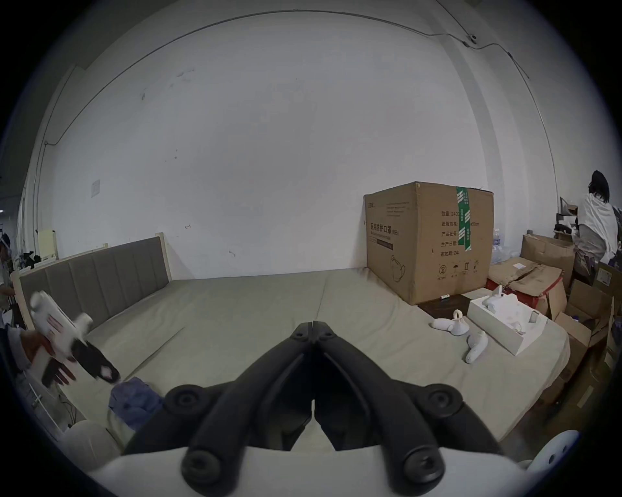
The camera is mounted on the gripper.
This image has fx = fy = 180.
- the spot at pixel (x=213, y=300) vs the spot at pixel (x=178, y=213) nearer: the spot at pixel (x=213, y=300)
- how much farther the spot at pixel (x=149, y=218) is than the spot at pixel (x=448, y=255): 46.3 centimetres
- camera-to-spot at pixel (x=335, y=118) distance: 107.1 centimetres
- the spot at pixel (x=189, y=190) camera distance: 109.8 centimetres
- the spot at pixel (x=194, y=166) camera depth: 106.9 centimetres
